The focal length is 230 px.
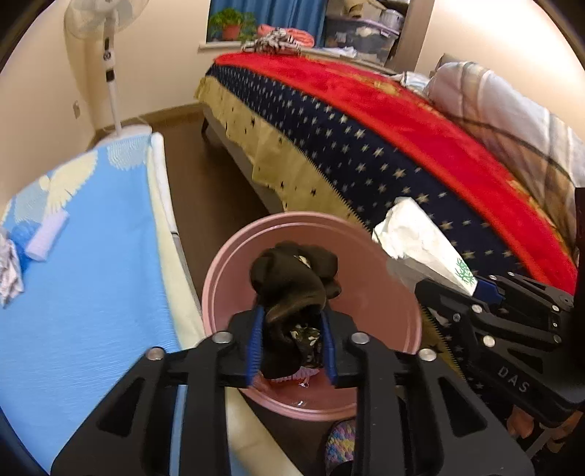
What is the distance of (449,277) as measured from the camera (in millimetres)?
116

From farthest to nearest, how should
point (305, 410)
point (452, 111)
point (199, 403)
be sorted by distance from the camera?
point (452, 111) → point (305, 410) → point (199, 403)

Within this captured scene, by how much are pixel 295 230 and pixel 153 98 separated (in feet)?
4.699

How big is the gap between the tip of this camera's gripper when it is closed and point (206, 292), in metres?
0.115

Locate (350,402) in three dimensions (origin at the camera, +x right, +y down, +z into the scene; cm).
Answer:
(5.7, 16.2, 17.5)

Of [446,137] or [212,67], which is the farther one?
[212,67]

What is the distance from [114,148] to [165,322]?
1.261 feet

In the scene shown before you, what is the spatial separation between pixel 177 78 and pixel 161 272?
4.734 ft

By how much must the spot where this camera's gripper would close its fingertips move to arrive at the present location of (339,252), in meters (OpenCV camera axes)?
(0.067, -0.015, 0.193)

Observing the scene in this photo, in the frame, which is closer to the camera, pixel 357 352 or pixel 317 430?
pixel 357 352

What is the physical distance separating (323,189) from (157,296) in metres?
0.277

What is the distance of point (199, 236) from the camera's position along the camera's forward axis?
2.263ft

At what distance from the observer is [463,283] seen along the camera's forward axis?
0.111 meters

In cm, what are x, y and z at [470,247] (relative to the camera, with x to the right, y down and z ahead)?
(18.3, 0.8, 18.1)

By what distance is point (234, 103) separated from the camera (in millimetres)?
560

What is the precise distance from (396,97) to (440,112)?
28.0 cm

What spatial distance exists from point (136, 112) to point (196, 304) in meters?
1.497

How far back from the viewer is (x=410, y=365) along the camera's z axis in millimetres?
65

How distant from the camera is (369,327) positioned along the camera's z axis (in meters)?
0.310

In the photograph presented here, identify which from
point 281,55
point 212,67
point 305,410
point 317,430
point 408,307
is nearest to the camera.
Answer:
point 305,410

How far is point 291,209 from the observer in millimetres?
439

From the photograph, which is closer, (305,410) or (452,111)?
(305,410)

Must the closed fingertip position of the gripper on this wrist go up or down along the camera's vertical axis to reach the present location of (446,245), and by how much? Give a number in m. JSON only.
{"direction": "up", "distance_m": 0.030}

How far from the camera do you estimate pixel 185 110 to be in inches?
47.22

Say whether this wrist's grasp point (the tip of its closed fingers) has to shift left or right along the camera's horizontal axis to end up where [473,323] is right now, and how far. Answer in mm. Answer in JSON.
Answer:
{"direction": "right", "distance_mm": 95}

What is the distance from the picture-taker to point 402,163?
23.0 cm

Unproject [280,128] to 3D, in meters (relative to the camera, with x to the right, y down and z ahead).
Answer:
(-0.025, -0.212, 0.395)
